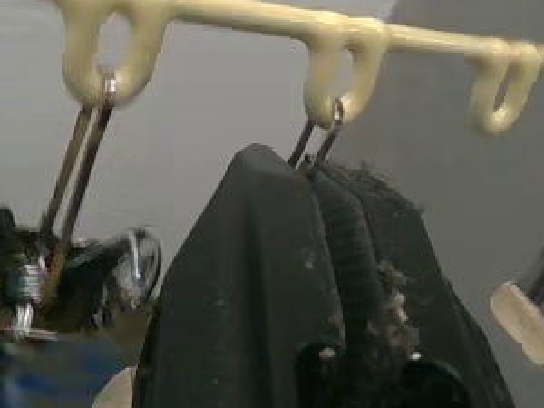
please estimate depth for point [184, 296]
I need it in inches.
3.0
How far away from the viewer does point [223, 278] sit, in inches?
2.8
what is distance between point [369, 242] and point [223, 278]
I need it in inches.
0.7
